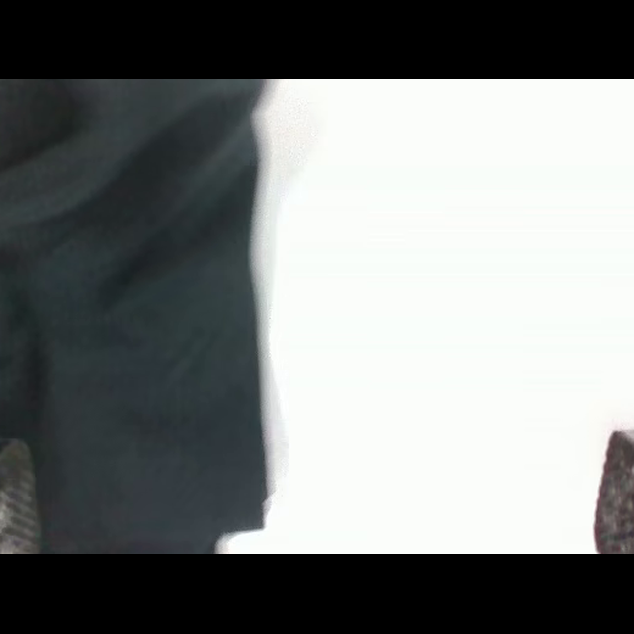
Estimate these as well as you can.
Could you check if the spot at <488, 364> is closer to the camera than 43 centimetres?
yes
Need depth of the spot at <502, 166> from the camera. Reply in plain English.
Roughly 32.8 centimetres from the viewpoint.
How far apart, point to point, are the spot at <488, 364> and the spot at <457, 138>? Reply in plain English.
Just about 10.0 centimetres.
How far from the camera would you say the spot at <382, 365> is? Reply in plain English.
Close to 31.6 centimetres.
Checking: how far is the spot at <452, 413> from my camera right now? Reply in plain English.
Maybe 33.1 centimetres.
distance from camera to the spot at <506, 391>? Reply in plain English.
Estimated at 34.1 centimetres.
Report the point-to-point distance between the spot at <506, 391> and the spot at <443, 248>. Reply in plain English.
roughly 7.3 centimetres
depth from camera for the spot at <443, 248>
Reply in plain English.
Close to 32.1 centimetres.
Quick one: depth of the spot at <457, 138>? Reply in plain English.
It's about 31.8 centimetres away.
